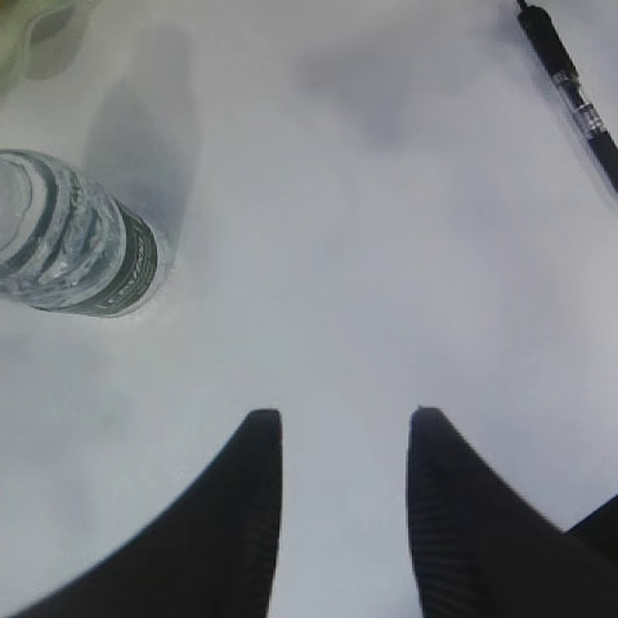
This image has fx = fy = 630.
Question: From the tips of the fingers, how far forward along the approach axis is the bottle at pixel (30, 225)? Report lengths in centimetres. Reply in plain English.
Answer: The approach depth from the fingertips to the bottle at pixel (30, 225) is about 11.7 cm.

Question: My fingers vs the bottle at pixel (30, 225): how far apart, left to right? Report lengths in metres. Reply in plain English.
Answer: Lining my fingers up with the bottle at pixel (30, 225) takes a sideways move of 0.110 m left.

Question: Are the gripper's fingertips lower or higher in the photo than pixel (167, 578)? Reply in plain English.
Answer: The gripper's fingertips are higher in the photo.

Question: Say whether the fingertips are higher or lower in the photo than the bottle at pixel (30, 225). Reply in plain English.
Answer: In the photo, the fingertips appear lower than the bottle at pixel (30, 225).

